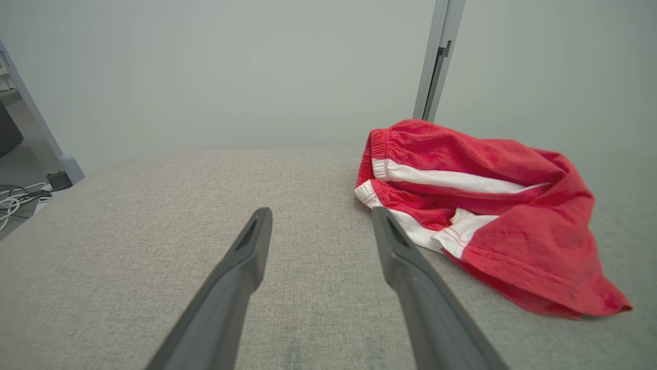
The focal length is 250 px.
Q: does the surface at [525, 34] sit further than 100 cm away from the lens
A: No
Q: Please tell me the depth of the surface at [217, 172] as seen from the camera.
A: Its depth is about 33.9 cm.
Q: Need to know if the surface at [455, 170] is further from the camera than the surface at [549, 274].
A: Yes
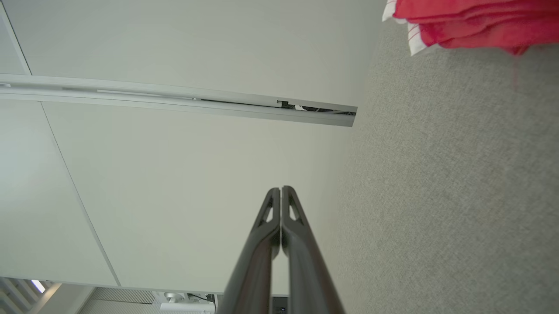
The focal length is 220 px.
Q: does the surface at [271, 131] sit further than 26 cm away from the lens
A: Yes
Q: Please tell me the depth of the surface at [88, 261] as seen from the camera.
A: Its depth is about 77.8 cm.
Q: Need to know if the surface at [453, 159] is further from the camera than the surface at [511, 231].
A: Yes
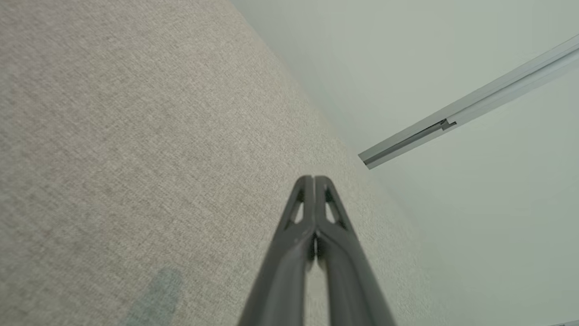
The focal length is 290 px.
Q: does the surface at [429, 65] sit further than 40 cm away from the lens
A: Yes
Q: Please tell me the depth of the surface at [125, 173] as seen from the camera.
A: Its depth is about 15.9 cm.
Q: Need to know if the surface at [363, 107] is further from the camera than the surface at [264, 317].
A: Yes
